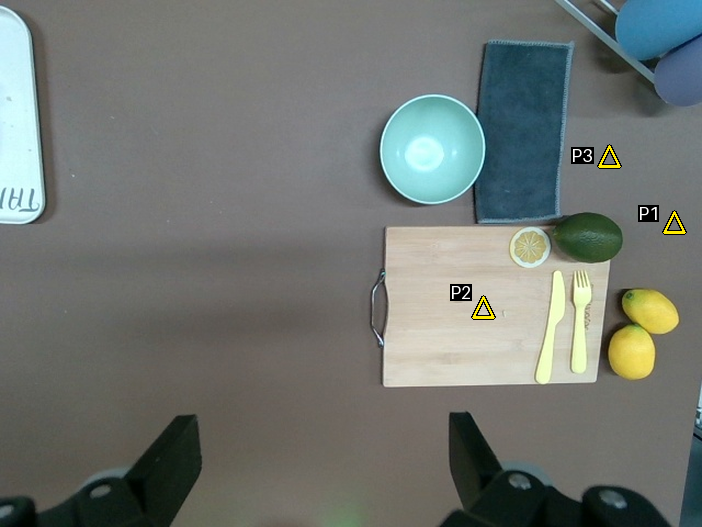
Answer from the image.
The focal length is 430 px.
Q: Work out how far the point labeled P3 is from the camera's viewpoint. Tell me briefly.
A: About 59.2 cm from the camera.
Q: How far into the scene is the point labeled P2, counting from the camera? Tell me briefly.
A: 61.0 cm, roughly.
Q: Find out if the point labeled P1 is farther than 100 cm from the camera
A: no
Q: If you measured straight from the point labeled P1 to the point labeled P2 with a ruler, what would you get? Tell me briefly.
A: 30.8 cm
